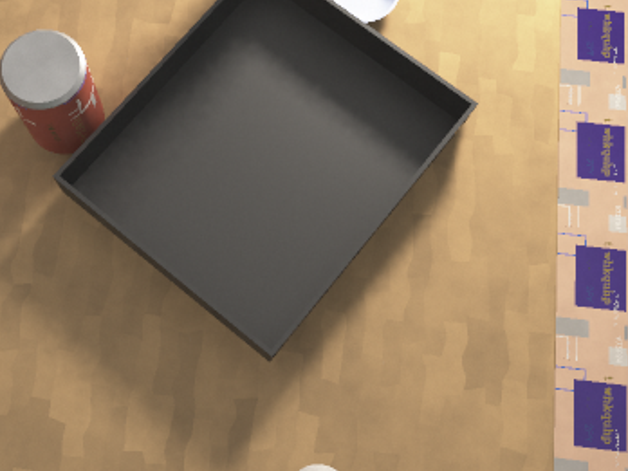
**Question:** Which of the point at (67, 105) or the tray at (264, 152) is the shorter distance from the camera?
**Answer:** point at (67, 105)

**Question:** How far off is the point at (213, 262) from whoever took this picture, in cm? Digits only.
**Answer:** 71.8

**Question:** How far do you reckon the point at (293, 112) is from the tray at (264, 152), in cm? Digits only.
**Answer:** 5.0

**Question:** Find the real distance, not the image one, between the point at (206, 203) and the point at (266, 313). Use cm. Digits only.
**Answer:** 11.8

